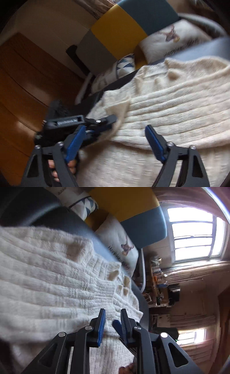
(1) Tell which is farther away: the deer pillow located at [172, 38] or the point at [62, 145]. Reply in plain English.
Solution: Between the deer pillow located at [172, 38] and the point at [62, 145], the one lying at greater depth is the deer pillow located at [172, 38].
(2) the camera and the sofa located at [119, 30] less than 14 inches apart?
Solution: no
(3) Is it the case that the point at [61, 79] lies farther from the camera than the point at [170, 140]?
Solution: yes
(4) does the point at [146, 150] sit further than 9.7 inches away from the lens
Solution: no
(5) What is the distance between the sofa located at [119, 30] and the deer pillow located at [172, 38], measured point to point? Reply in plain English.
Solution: The estimated distance from the deer pillow located at [172, 38] to the sofa located at [119, 30] is 17.8 inches.
